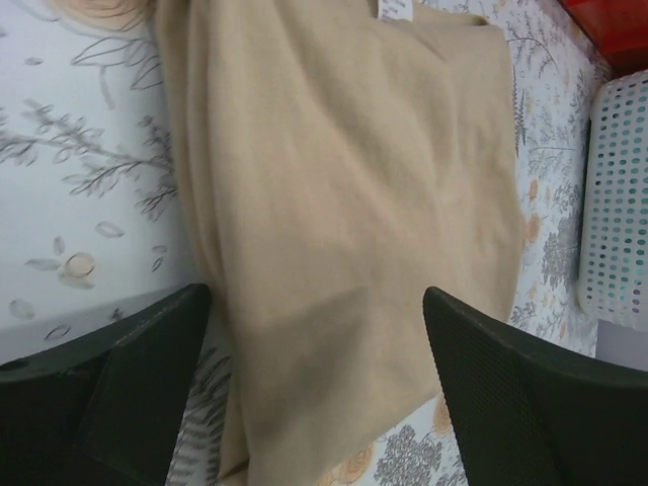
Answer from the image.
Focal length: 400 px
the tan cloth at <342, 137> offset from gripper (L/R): 11 mm to the right
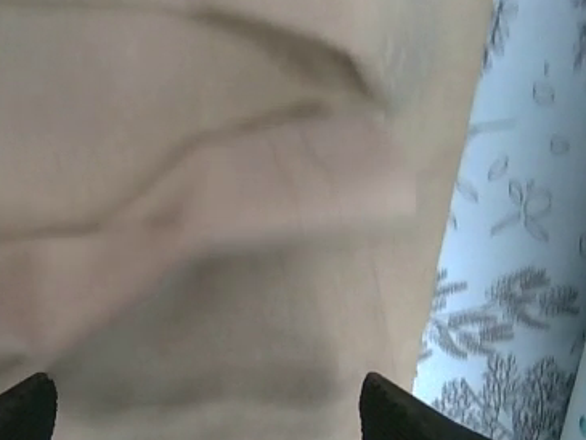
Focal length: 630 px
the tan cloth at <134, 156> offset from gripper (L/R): 16 mm to the left
